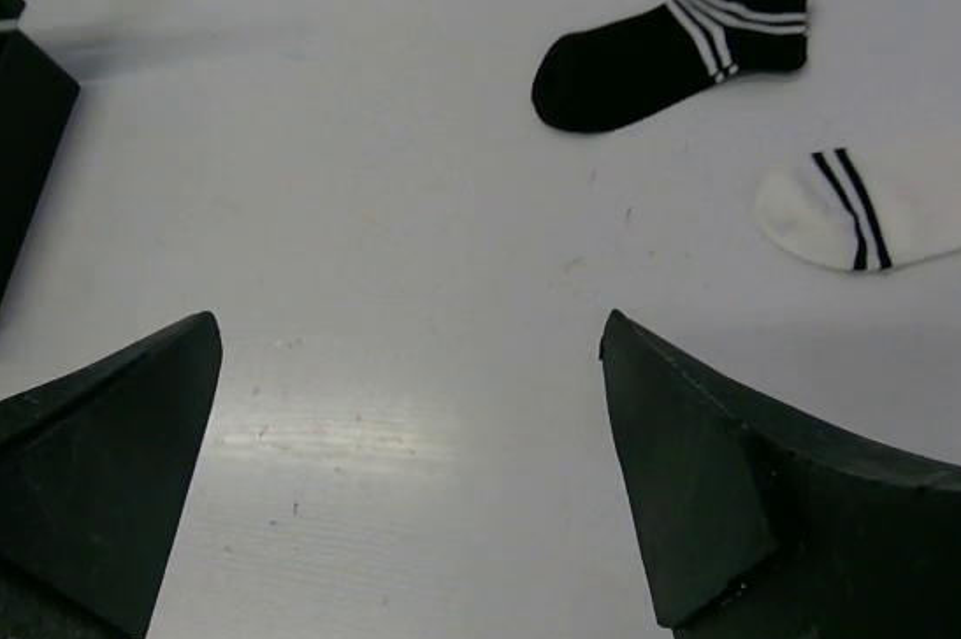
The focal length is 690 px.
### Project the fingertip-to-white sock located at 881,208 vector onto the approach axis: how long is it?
19 cm.

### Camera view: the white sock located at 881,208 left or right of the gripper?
Right.

